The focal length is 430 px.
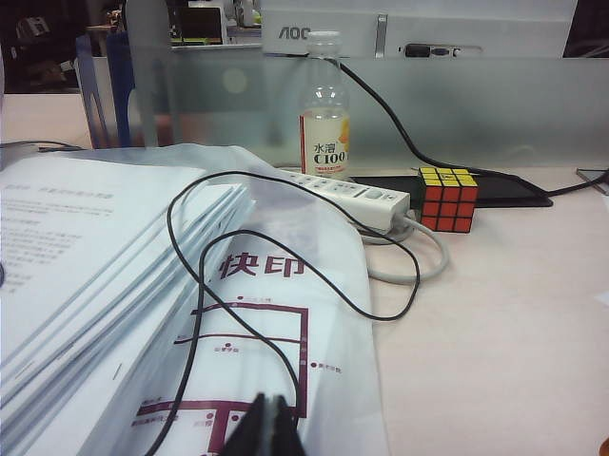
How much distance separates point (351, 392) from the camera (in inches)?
11.07

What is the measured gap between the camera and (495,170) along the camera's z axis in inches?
27.38

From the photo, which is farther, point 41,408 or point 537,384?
point 537,384

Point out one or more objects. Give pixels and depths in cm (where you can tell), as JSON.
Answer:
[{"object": "black cable", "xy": [312, 265]}, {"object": "bottle", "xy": [324, 120], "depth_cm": 53.6}, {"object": "power strip", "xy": [358, 197], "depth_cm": 47.9}]

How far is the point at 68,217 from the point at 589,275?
1.556 ft

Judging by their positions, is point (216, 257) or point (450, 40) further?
point (450, 40)

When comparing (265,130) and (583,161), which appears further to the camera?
(583,161)

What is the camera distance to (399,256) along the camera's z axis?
45.3cm

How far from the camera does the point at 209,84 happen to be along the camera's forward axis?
0.609m

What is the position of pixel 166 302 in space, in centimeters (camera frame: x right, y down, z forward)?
(-9.4, 4.7, 28.0)

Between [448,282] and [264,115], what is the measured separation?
0.373 meters

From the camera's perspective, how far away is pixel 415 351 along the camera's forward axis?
13.02 inches

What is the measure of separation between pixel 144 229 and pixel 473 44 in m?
0.660

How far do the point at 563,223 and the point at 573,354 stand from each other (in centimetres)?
23.9

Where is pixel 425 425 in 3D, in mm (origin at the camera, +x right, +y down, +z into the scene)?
(72, 124, 275)

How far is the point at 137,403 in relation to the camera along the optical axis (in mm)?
241

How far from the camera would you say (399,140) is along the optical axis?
2.212 ft

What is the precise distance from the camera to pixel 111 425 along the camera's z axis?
0.212 metres
